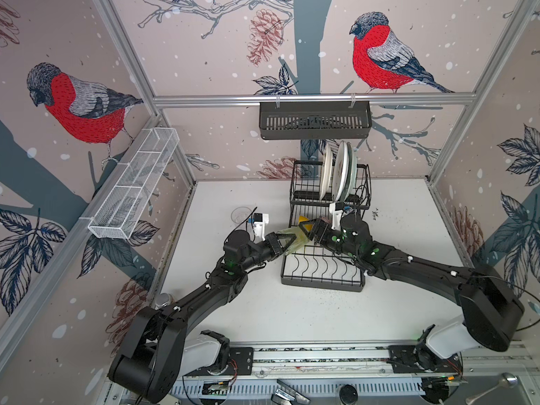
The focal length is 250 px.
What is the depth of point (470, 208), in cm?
98.4
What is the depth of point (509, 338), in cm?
43.5
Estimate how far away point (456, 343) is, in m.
0.55
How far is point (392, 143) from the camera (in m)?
1.14
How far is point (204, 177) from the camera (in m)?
1.27
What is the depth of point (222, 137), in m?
1.09
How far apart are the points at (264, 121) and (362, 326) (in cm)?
79.4
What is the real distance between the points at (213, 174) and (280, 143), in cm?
38.5
